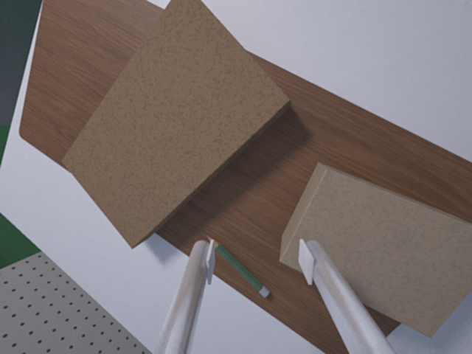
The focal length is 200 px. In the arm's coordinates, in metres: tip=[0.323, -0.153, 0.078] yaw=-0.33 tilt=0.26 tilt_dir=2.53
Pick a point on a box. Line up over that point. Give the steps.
Box: at (385, 247)
Going straight down, the gripper lands at: (271, 204)
Error right in the picture ≈ 0.084 m
Error up in the picture ≈ -0.010 m
Picture right, in the arm's axes = (cos(yaw), sin(yaw)) = (cos(-0.33), sin(-0.33)) = (0.946, -0.324)
Picture up, in the arm's axes = (-sin(yaw), cos(yaw)) = (0.324, 0.946)
Move = error right * picture right + error up * picture up = 0.084 * (0.946, -0.324) + (-0.010) * (0.324, 0.946) = (0.076, -0.037) m
Target = tip + move = (0.323, -0.153) + (0.076, -0.037) = (0.399, -0.190) m
Distance to move = sqrt(0.076^2 + (-0.037)^2) = 0.085 m
Already lined up (within 0.02 m)? 0.085 >= 0.02, so no
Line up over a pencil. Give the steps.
Pencil: at (240, 268)
Going straight down, the gripper lands at: (271, 204)
Error right in the picture ≈ -0.032 m
Error up in the picture ≈ -0.073 m
Picture right, in the arm's axes = (cos(yaw), sin(yaw)) = (cos(-0.33), sin(-0.33)) = (0.946, -0.324)
Picture up, in the arm's axes = (-sin(yaw), cos(yaw)) = (0.324, 0.946)
Move = error right * picture right + error up * picture up = -0.032 * (0.946, -0.324) + (-0.073) * (0.324, 0.946) = (-0.054, -0.059) m
Target = tip + move = (0.323, -0.153) + (-0.054, -0.059) = (0.269, -0.212) m
Distance to move = sqrt((-0.054)^2 + (-0.059)^2) = 0.080 m
Already lined up (within 0.02 m)? 0.080 >= 0.02, so no
